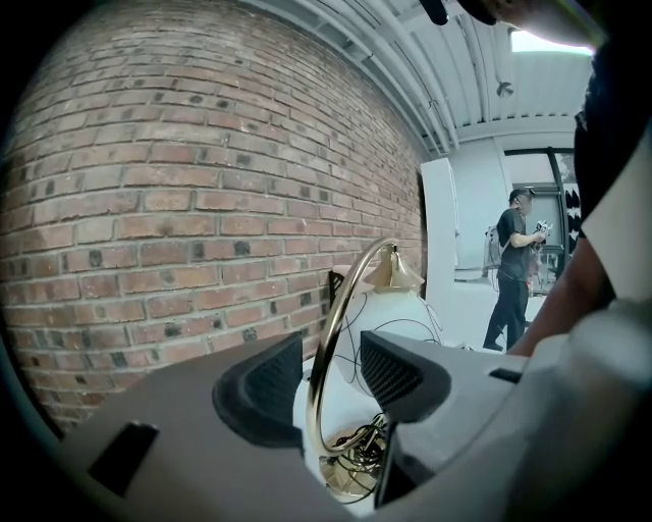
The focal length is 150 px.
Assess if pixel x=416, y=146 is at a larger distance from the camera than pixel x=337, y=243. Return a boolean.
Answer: True
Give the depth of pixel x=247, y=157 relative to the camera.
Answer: 1.1 feet.
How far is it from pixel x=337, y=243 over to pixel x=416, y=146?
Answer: 5.5 feet.
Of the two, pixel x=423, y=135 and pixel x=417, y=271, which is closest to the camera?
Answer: Pixel x=417, y=271.
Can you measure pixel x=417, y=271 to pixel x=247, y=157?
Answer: 4.6 feet.
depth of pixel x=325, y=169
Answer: 1.7 feet.
